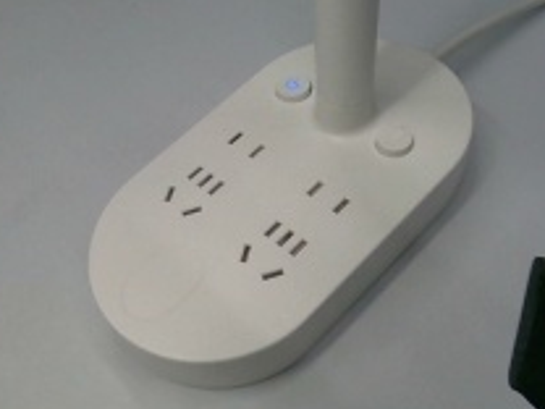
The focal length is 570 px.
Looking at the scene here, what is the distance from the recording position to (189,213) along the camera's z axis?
226 millimetres

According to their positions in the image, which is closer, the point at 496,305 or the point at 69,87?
the point at 496,305

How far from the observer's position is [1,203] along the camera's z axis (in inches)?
11.03

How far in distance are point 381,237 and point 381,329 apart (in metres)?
0.038

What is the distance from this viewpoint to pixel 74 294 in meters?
0.245

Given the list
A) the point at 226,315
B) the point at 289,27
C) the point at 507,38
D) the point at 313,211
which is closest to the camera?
the point at 226,315

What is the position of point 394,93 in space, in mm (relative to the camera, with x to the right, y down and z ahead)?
(49, -46, 251)

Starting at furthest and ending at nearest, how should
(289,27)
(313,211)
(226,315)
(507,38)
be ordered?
(289,27) → (507,38) → (313,211) → (226,315)

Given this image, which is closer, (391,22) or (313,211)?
(313,211)

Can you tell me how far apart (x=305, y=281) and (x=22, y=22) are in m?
0.288

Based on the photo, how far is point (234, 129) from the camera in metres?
0.250

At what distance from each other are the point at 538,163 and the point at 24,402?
23.7cm

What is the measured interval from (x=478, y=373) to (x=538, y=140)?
0.112m

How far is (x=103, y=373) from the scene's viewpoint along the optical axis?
0.223 metres

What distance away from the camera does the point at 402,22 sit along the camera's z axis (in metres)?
0.321

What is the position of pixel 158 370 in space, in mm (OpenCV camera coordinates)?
(-43, 63, 210)

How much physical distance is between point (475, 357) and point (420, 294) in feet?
0.097

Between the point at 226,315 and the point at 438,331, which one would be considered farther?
the point at 438,331

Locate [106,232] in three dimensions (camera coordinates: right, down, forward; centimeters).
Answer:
(-6.8, 1.1, 22.5)

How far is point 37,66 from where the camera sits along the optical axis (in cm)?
34.0

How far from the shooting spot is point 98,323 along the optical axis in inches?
9.29

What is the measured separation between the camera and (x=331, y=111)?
233 millimetres

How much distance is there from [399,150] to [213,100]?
0.372ft
